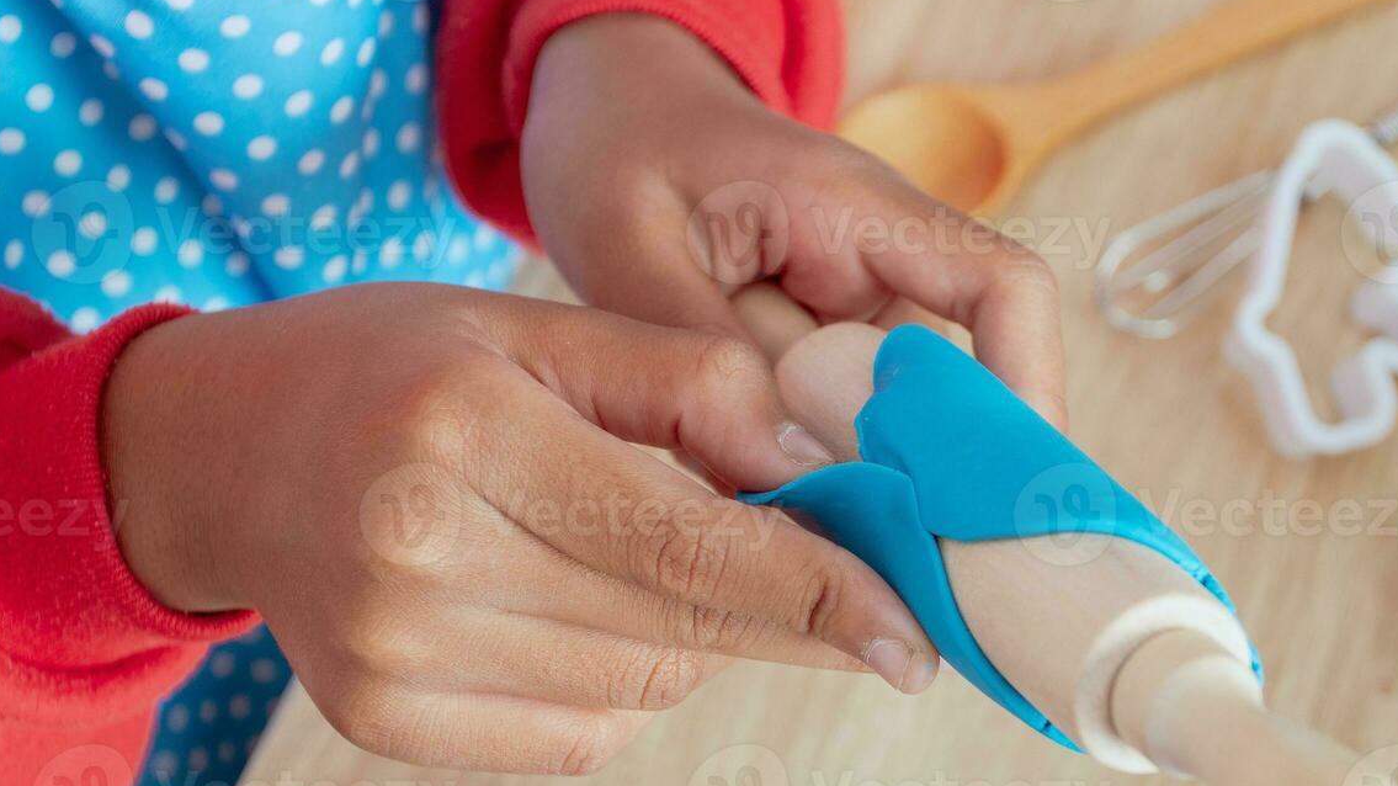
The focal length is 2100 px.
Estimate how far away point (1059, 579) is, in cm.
31.7
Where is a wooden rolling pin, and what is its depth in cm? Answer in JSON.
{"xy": [1138, 667], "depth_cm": 30.9}
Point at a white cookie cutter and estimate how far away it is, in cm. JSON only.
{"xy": [1373, 307], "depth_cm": 48.0}
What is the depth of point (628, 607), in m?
0.36
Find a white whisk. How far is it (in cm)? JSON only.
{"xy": [1238, 203], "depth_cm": 49.4}
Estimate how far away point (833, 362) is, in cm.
37.2
